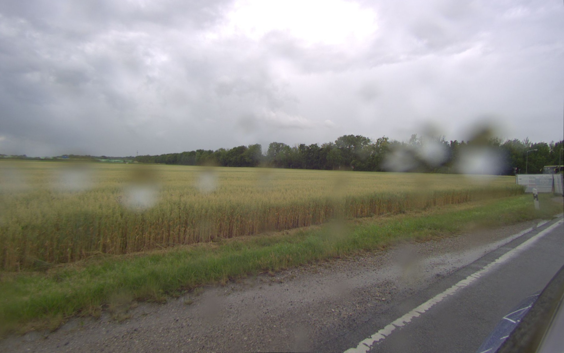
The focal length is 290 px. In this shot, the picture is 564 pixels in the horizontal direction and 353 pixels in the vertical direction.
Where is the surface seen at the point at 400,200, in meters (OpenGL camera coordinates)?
(5.48, -1.19, -13.04)

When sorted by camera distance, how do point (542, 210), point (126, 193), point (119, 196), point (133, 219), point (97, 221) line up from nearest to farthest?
point (97, 221) < point (133, 219) < point (119, 196) < point (126, 193) < point (542, 210)

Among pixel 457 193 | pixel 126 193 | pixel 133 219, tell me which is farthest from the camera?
pixel 457 193

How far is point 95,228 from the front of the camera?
579cm

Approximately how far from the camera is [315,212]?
979 centimetres

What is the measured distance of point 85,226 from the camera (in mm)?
5887

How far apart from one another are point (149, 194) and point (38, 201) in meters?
2.62

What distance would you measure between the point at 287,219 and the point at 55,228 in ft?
19.4

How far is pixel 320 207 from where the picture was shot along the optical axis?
32.7 feet

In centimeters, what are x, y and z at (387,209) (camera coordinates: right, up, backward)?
(467, -148, -1242)

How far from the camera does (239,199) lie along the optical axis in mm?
8659

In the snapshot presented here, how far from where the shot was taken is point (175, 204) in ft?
24.6

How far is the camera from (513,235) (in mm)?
7294

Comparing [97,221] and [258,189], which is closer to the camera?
[97,221]

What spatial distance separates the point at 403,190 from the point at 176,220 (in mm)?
11142

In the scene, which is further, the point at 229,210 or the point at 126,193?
the point at 126,193

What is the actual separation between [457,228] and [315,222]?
13.3ft

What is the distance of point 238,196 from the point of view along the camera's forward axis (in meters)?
9.35

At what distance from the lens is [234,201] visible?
27.3ft

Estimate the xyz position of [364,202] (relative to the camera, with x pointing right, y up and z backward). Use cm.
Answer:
(345, -114, -1165)

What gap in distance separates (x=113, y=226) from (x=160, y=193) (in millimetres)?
2842

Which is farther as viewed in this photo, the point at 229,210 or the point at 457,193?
the point at 457,193

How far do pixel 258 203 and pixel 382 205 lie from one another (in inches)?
244
